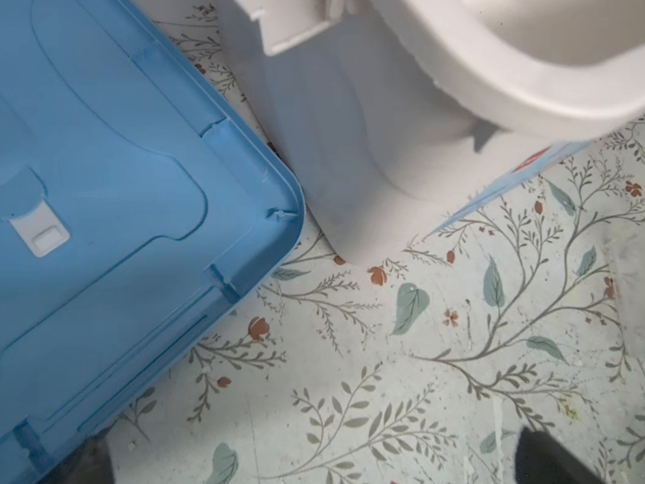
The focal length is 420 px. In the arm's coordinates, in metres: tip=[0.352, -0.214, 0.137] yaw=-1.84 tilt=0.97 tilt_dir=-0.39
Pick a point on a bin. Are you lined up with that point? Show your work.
Bin: pixel (452, 51)
Where the gripper would land, going straight down: (265, 461)
Offset right in the image ≈ 0.020 m
Offset up in the image ≈ 0.070 m
Image right, in the arm's axes = (cos(yaw), sin(yaw)) = (cos(-1.84), sin(-1.84)) = (-0.266, -0.964)
Image up, in the arm's axes = (-sin(yaw), cos(yaw)) = (0.964, -0.266)
Move = offset right × image right + offset up × image up = 0.020 × (-0.266, -0.964) + 0.070 × (0.964, -0.266) = (0.062, -0.038) m
Goal = tip + move = (0.352, -0.214) + (0.062, -0.038) = (0.414, -0.252) m
Distance to move = √(0.062² + (-0.038)²) = 0.073 m
Lined up (within 0.02 m)? 0.073 ≥ 0.02, so no
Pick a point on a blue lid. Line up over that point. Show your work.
Blue lid: pixel (8, 205)
Where the gripper would land, going straight down: (265, 461)
Offset right in the image ≈ -0.144 m
Offset up in the image ≈ 0.112 m
Image right, in the arm's axes = (cos(yaw), sin(yaw)) = (cos(-1.84), sin(-1.84)) = (-0.266, -0.964)
Image up, in the arm's axes = (-sin(yaw), cos(yaw)) = (0.964, -0.266)
Move = offset right × image right + offset up × image up = -0.144 × (-0.266, -0.964) + 0.112 × (0.964, -0.266) = (0.146, 0.109) m
Goal = tip + move = (0.352, -0.214) + (0.146, 0.109) = (0.498, -0.105) m
Distance to move = √(0.146² + 0.109²) = 0.182 m
Lined up already (within 0.02 m)? 0.182 ≥ 0.02, so no
